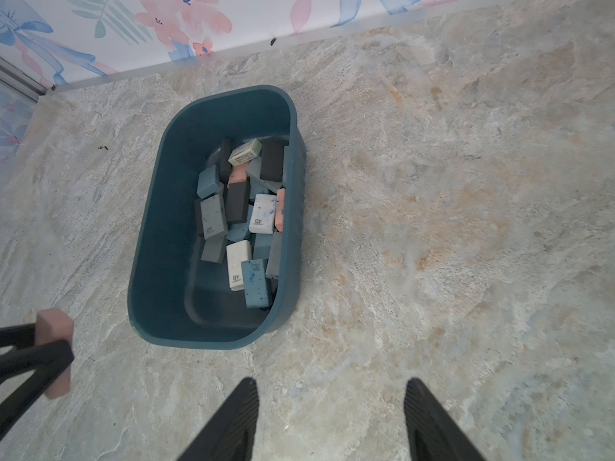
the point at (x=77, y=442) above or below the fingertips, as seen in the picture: Below.
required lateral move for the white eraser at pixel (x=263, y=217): Left.
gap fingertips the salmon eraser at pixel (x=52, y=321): 17.4 cm.
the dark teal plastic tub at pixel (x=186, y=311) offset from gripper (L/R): Left 16.5 cm.
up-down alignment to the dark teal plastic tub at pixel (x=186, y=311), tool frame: Down 11.2 cm.
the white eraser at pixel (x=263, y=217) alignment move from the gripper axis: Left 7.7 cm / down 2.2 cm.
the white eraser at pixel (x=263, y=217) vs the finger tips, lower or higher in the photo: Higher.
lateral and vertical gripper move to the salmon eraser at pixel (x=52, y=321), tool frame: Left 16.3 cm / down 2.1 cm.
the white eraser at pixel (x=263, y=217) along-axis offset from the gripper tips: 20.8 cm.
